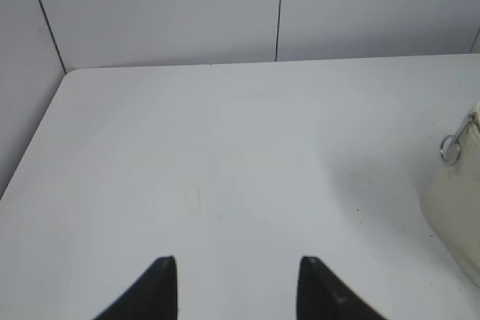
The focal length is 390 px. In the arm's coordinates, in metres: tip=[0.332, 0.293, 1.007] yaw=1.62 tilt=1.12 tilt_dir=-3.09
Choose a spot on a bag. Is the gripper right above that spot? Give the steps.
Bag: pixel (459, 205)
Going straight down, the gripper lands: below the picture
Offset right in the picture ≈ 0.218 m
Offset up in the picture ≈ 0.181 m
Picture right, in the arm's axes = (cos(yaw), sin(yaw)) = (cos(1.62), sin(1.62)) = (-0.049, 0.999)
Picture up, in the arm's axes = (-sin(yaw), cos(yaw)) = (-0.999, -0.049)
Move = offset right × picture right + offset up × picture up = 0.218 × (-0.049, 0.999) + 0.181 × (-0.999, -0.049) = (-0.192, 0.209) m
Target = tip + move = (0.332, 0.293) + (-0.192, 0.209) = (0.140, 0.502) m
Length of the move = √((-0.192)² + 0.209²) = 0.284 m
Lined up (within 0.02 m)? 0.284 ≥ 0.02, so no
